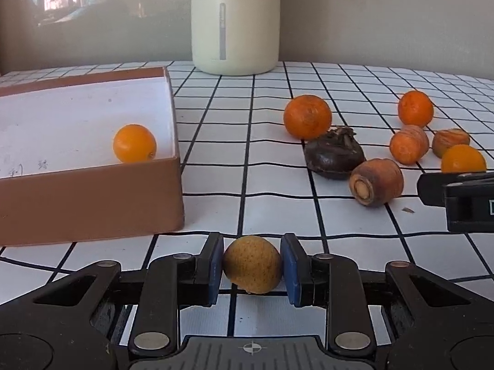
Operator: In the wrist camera image, does the brown box @ (19, 164) need to be moved right or left to be at the small yellow-brown fruit @ (251, 262)?
Robot: right
Operator: Would the small yellow-brown fruit @ (251, 262) turn out too wide for fingers spreading to 5.3 cm? Return a boolean.
Robot: False
Operator: vertically in the picture, does the small yellow-brown fruit @ (251, 262) go down or up to reach the brown box @ (19, 164)?
Robot: up
Operator: The small orange @ (134, 144) is the destination. Which way should the small yellow-brown fruit @ (251, 262) be pushed: left or right?
Robot: left
Operator: Compared to the small yellow-brown fruit @ (251, 262), which way vertically is the small orange @ (134, 144) in the image, down or up?
Robot: up
